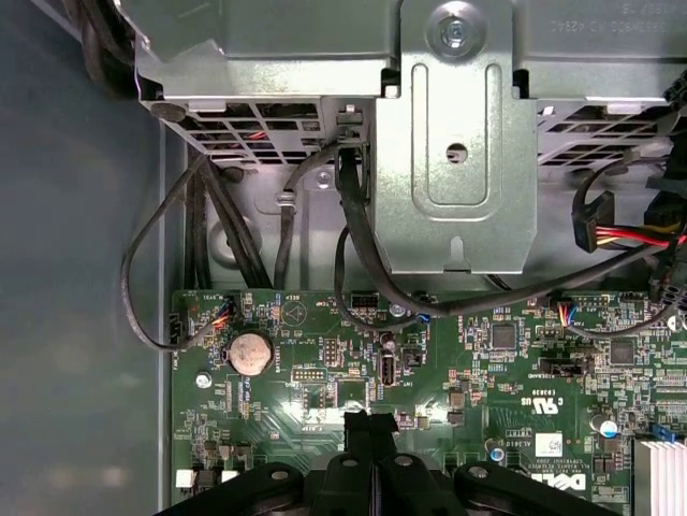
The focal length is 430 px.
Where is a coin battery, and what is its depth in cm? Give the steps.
Location: (251, 352)
Edges: (235, 368), (265, 338)
Size in pixels = √((265 − 235)² + (368 − 338)²) = 42 px
Actual size ≈ 2.0 cm
Depth = focal length × actual size / size in pixels = 430 × 2.0 / 42 = 20.5 cm
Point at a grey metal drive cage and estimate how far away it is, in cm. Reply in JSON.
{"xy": [461, 140], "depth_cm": 12.5}
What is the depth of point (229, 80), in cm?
12.8
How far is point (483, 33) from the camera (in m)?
0.125
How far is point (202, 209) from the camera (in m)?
0.222
